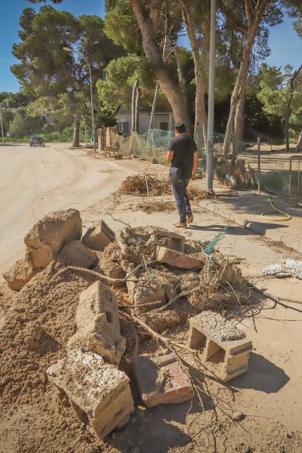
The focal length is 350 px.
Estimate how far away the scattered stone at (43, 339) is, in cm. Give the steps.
Edge pixels: (28, 322), (54, 351)
Actual size ≈ 33.5 cm
Size in the image = √((54 − 28)² + (351 − 322)²) = 39 px
Depth = focal length × actual size ÷ size in the image = 350 × 33.5 ÷ 39 = 300.6 cm
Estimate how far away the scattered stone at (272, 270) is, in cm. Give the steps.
Edge pixels: (261, 271), (284, 267)
Actual size ≈ 30.2 cm
Size in the image = √((284 − 261)² + (271 − 267)²) = 23 px
Depth = focal length × actual size ÷ size in the image = 350 × 30.2 ÷ 23 = 459.6 cm
